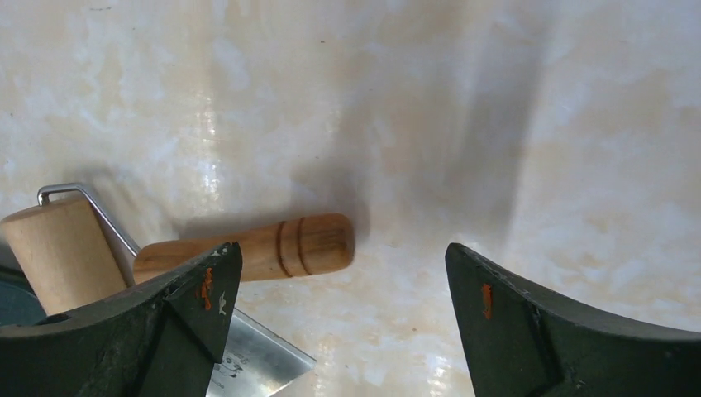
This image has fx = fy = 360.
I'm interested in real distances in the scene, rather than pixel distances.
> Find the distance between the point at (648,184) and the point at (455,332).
11.3 cm.
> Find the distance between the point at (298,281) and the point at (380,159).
8.6 cm.
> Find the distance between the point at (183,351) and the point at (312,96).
11.9 cm.
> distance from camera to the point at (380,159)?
17.2 cm.
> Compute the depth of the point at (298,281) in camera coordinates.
20.4 cm.
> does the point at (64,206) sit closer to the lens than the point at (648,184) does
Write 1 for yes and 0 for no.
0
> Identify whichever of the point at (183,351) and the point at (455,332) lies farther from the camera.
The point at (455,332).
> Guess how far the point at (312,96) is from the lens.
17.0 cm.
